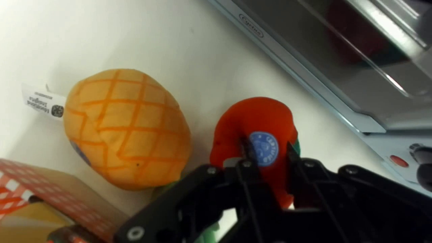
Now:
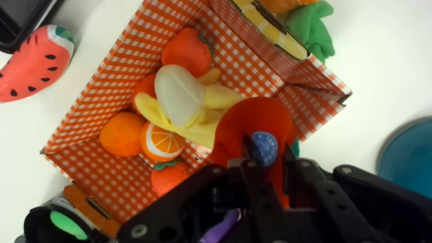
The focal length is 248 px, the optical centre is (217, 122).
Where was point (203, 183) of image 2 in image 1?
on the gripper
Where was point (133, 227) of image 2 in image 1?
on the gripper
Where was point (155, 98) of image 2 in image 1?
out of view
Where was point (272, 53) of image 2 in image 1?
out of view
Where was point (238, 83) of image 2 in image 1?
out of view
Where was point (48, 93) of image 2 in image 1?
out of view
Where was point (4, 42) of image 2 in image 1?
out of view
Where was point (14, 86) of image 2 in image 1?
out of view
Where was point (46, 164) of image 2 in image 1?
out of view
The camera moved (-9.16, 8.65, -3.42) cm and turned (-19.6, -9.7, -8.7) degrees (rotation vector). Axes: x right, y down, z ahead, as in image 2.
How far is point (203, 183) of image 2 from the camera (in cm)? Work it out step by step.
In image 1: it moves with the camera, so can't triangulate
Depth by eye ≈ 11.0 cm
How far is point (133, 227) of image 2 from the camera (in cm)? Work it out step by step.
In image 1: it moves with the camera, so can't triangulate
Depth by eye ≈ 8.5 cm
